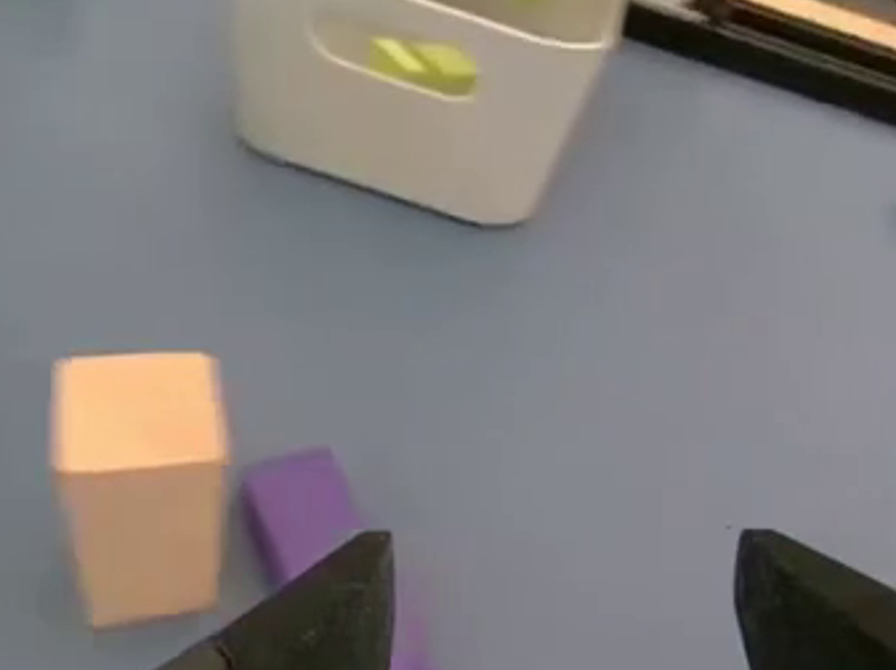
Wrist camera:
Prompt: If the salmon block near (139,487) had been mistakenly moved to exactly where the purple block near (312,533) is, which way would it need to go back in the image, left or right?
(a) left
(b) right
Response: a

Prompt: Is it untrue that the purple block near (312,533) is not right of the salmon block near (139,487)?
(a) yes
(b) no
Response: a

